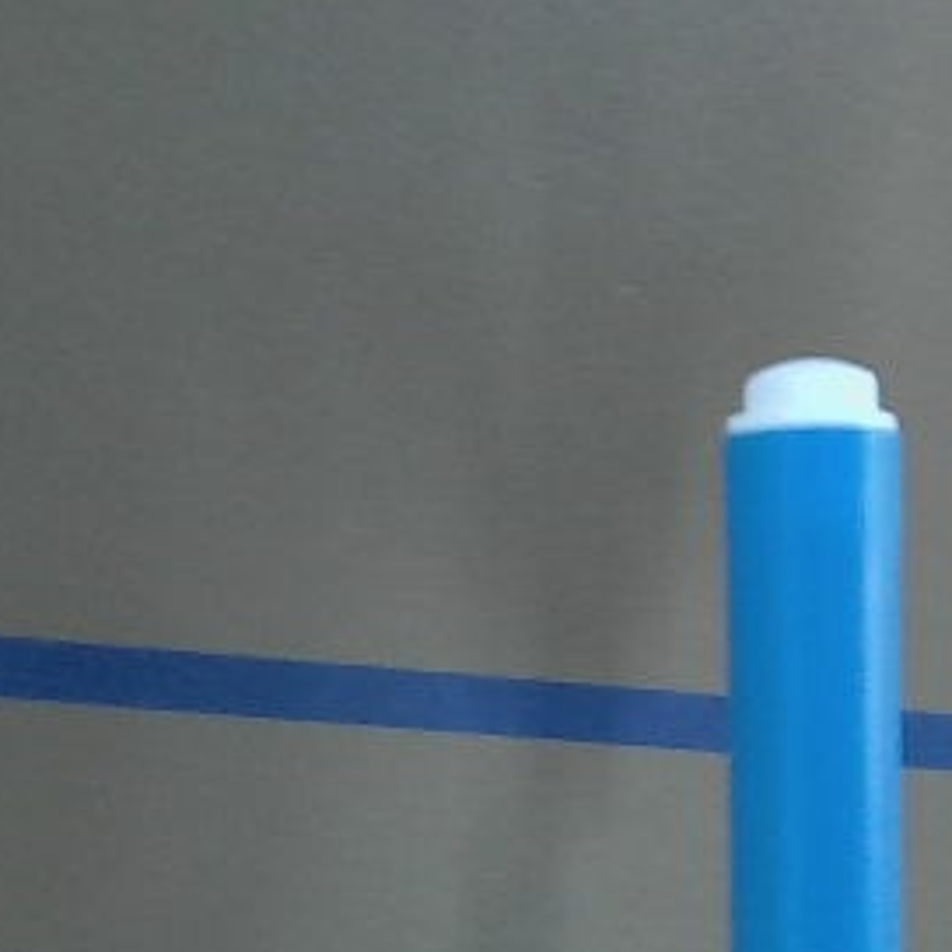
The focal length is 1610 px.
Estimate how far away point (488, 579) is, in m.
0.278
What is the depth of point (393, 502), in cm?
27.3
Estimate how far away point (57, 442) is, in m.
0.261
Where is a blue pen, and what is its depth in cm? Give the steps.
Pixel: (810, 439)
Edges: (731, 907), (896, 906)
Apparent size = √((896 − 731)² + (907 − 906)²) = 165 px
True size ≈ 1.4 cm
Distance from the camera = focal length × true size ÷ apparent size = 1610 × 1.4 ÷ 165 = 13.7 cm
